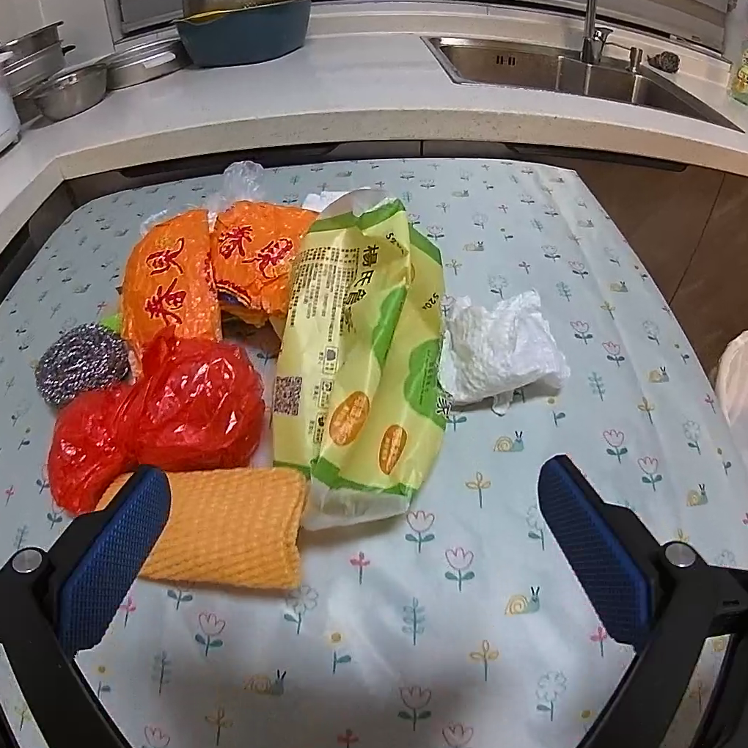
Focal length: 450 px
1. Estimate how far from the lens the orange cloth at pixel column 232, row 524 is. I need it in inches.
7.3 in
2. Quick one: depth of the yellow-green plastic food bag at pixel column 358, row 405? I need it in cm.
18.6 cm
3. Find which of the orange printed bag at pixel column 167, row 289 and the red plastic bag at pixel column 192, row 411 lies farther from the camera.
The orange printed bag
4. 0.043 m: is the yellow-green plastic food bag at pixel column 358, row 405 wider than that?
Yes
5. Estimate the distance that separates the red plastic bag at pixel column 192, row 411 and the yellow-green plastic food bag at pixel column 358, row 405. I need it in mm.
92 mm
